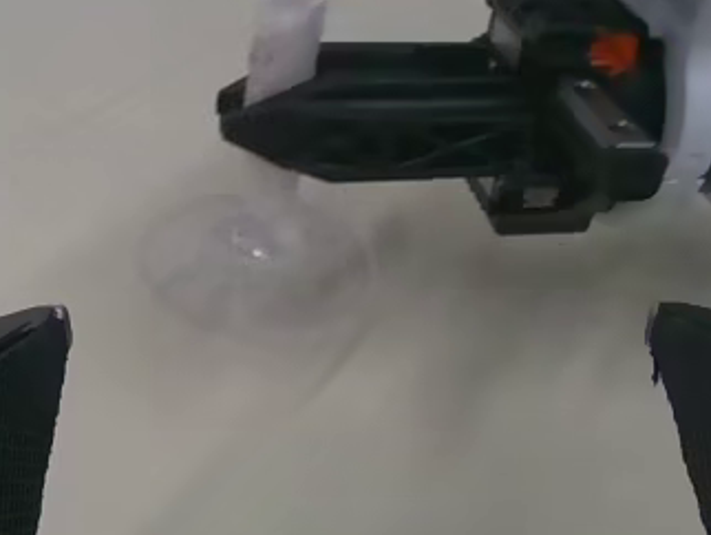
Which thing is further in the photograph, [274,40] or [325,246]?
[325,246]

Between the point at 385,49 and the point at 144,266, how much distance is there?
0.120m

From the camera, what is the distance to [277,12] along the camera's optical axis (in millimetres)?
214

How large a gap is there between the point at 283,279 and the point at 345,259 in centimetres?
2.4

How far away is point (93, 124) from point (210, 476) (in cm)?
19.3

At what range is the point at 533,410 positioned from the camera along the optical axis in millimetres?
270

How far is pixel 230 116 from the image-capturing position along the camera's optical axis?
0.758 ft

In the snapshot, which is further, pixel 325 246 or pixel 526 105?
pixel 325 246

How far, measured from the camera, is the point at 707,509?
0.095 metres

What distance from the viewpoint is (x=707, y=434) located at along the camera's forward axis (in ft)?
0.308

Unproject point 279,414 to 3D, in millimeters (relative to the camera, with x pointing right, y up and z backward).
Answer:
(-23, -44, -262)

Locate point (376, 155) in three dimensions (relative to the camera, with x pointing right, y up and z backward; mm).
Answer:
(5, 30, -234)

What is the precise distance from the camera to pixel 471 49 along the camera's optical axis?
24.7 cm

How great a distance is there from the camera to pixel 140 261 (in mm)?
307

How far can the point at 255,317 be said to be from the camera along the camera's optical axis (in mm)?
291

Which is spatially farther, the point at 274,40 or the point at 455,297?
the point at 455,297

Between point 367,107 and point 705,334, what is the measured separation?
146 millimetres

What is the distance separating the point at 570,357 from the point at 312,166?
0.110m

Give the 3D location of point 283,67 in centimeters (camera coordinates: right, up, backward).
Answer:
(-1.9, 5.2, -22.4)

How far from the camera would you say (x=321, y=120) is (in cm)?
22.7
